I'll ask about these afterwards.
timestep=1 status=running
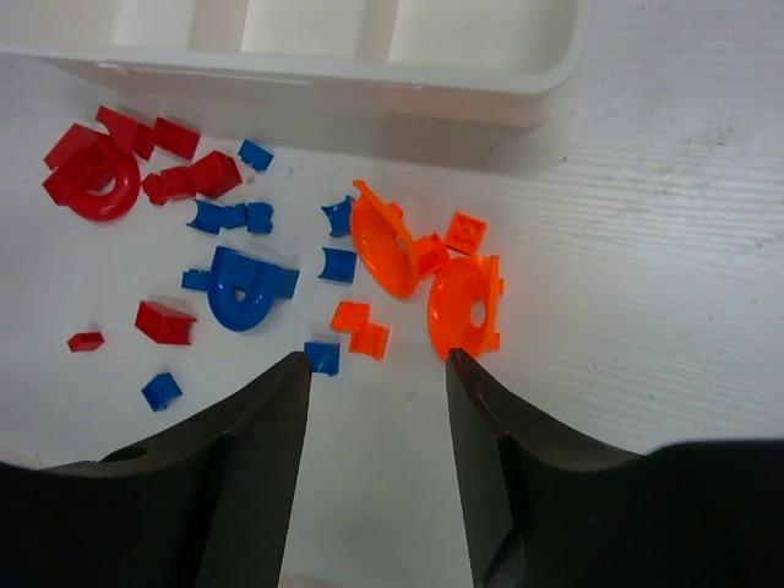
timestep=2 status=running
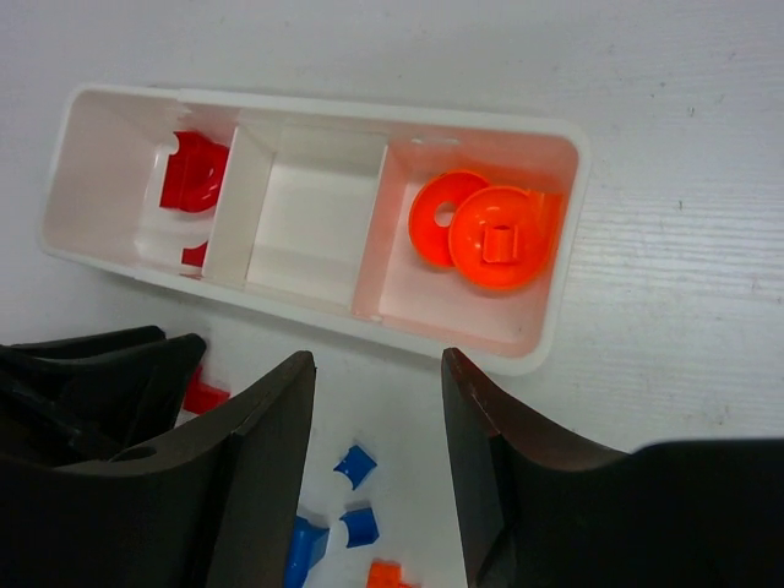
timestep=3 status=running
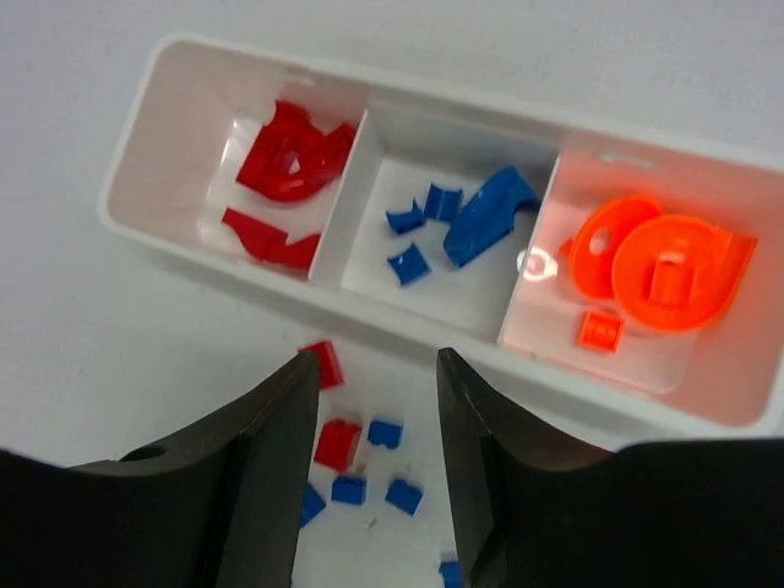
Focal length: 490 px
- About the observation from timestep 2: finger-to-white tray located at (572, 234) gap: 8.7 centimeters
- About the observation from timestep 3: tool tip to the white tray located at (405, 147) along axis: 13.4 centimeters
